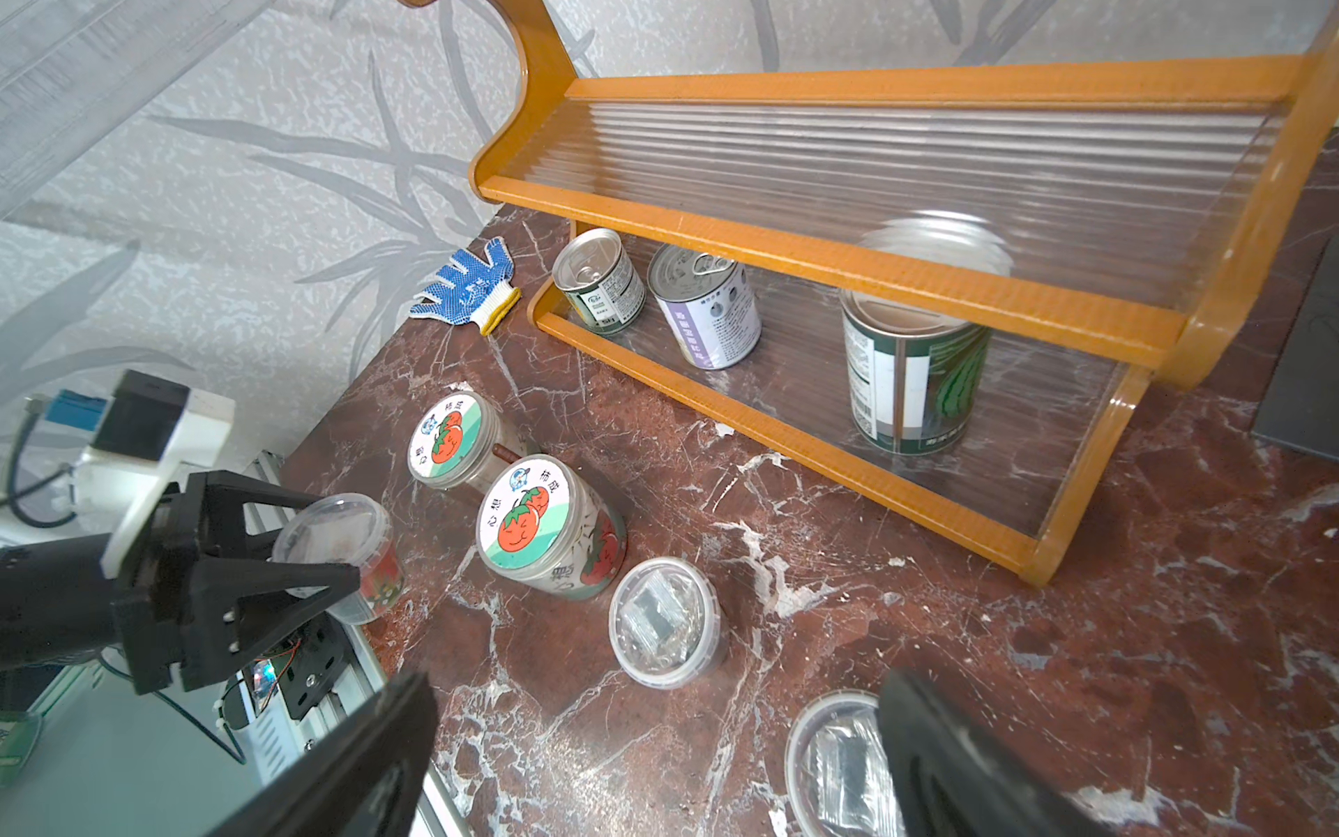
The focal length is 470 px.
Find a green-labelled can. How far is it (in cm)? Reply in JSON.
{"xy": [913, 353], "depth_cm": 23.2}
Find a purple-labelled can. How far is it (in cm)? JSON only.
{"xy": [699, 286], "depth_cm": 35.2}
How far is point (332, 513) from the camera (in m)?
0.329
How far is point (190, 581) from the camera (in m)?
0.240
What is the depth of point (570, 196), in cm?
36.0
